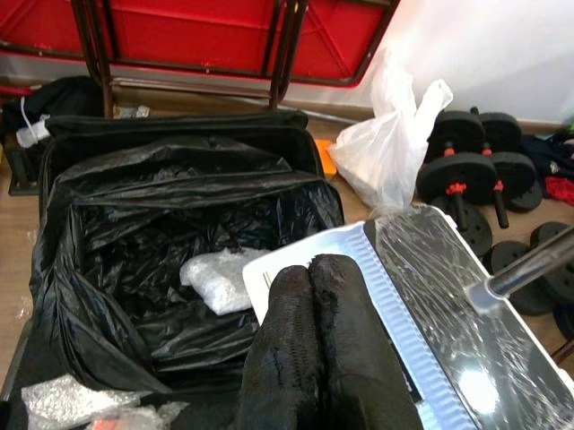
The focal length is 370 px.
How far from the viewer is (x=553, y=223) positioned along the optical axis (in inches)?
45.02

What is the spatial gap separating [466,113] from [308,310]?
3.747ft

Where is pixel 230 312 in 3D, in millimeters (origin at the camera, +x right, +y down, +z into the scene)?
(-102, 164, 618)

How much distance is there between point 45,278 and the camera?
1.693ft

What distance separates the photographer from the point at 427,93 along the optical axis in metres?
0.93

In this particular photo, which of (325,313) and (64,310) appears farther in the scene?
(64,310)

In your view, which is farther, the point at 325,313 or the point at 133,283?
the point at 133,283

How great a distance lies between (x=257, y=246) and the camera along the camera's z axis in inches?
31.66

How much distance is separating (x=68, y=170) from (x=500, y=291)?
612 millimetres

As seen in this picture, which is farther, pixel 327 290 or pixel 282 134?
pixel 282 134

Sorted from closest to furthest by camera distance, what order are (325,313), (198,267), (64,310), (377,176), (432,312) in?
(325,313) < (432,312) < (64,310) < (198,267) < (377,176)

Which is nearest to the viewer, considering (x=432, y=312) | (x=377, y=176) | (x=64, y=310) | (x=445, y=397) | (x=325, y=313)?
(x=325, y=313)

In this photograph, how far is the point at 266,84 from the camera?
3.095ft

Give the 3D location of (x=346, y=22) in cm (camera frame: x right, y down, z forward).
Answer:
(12.7, -44.3, 83.3)

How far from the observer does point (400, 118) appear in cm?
93.1

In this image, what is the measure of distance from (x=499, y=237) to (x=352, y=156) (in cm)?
53.3

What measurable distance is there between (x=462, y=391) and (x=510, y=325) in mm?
96

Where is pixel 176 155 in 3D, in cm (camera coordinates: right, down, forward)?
(-19.6, -10.2, 62.2)

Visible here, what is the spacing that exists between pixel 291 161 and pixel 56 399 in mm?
610

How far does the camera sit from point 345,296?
2.89 inches

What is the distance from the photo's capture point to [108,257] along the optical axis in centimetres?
63.9

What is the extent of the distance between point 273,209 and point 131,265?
0.31 metres

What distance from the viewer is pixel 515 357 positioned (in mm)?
334
